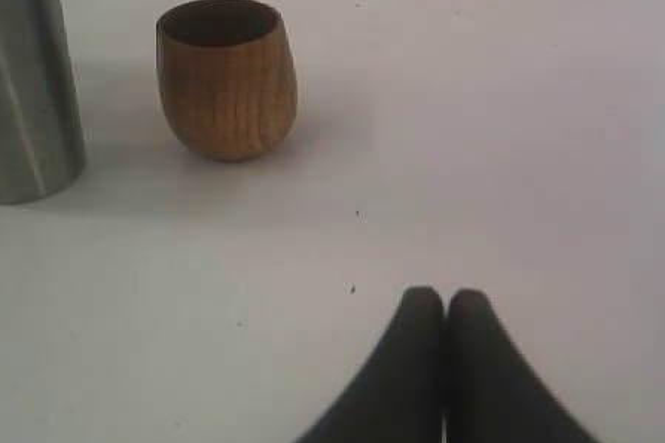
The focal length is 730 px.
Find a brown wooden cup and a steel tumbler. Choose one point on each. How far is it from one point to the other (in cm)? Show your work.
Brown wooden cup: pixel (228, 79), depth: about 41.8 cm
Steel tumbler: pixel (17, 67), depth: about 36.4 cm
Gap in the image plane: about 8.7 cm
Depth gap = 41.8 - 36.4 = 5.4 cm
Distance = sqrt(gap in the image plane^2 + depth gap^2) = sqrt(8.7^2 + 5.4^2) = 10.2 cm
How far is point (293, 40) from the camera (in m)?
0.596
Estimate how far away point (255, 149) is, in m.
0.449
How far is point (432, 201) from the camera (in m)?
0.432
